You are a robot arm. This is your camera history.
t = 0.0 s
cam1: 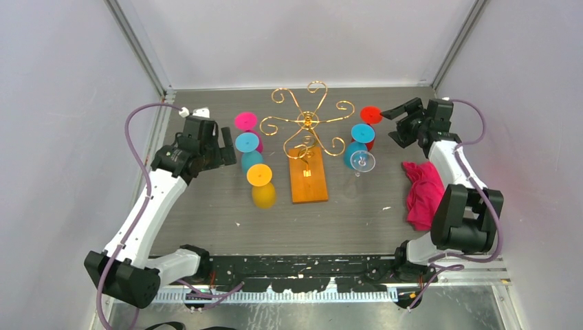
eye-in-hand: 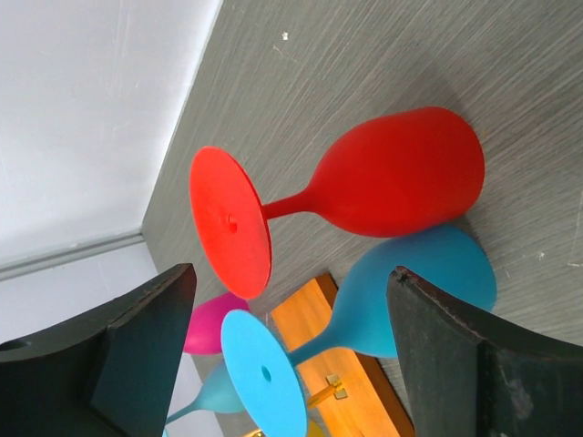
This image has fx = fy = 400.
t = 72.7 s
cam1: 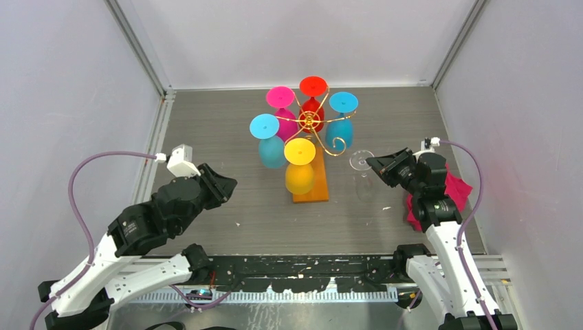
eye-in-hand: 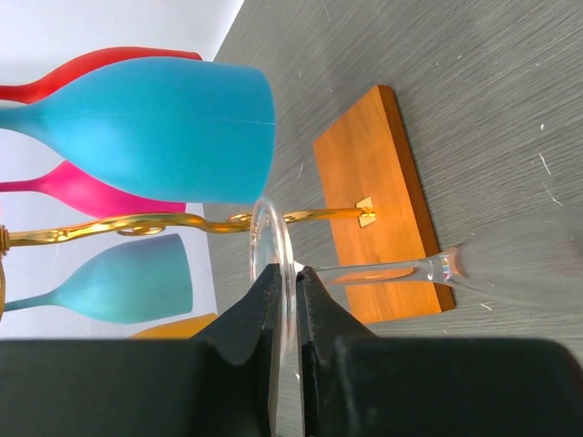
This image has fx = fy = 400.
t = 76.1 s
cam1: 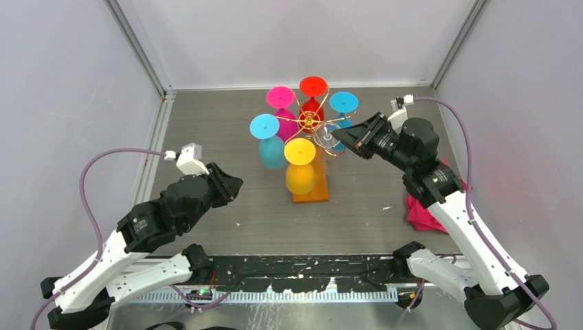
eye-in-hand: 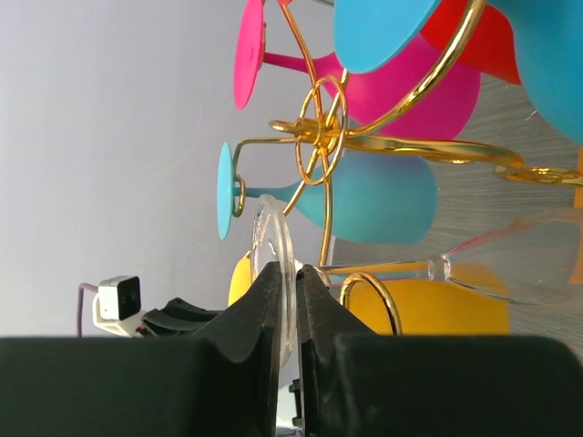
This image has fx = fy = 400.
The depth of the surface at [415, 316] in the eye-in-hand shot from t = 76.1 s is 10 inches.
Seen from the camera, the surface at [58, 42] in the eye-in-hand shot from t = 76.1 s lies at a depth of 28 inches.
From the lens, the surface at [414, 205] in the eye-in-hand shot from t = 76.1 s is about 12 inches away.
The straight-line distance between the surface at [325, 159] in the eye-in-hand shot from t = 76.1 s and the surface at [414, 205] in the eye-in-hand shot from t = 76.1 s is 5 inches.
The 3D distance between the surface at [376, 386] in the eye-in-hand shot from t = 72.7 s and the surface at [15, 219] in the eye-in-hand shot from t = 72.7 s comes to 37 inches.
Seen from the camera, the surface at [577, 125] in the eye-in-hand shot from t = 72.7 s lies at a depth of 9 inches.
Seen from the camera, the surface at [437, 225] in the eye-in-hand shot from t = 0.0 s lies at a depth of 11 inches.
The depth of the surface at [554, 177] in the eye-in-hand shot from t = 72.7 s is 10 inches.
